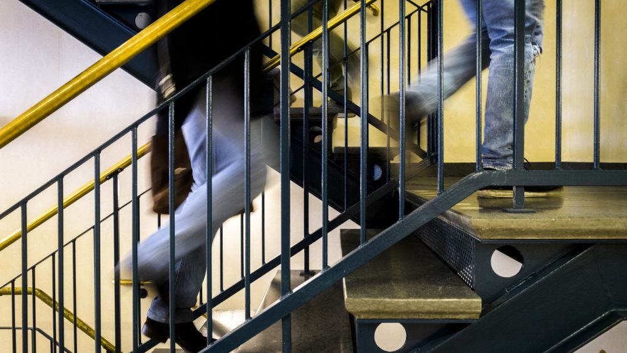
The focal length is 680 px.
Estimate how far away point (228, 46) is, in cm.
213.7
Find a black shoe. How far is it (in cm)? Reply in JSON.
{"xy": [510, 189], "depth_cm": 212.1}
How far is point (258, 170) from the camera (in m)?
2.132
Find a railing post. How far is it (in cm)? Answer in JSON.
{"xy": [210, 197], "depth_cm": 192.5}
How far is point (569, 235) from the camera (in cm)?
177.1
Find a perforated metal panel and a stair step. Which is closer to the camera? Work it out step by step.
Perforated metal panel: pixel (451, 247), depth: about 208.8 cm
Stair step: pixel (405, 284), depth: about 186.7 cm
Comparison: 186.7 < 208.8
Closer: stair step
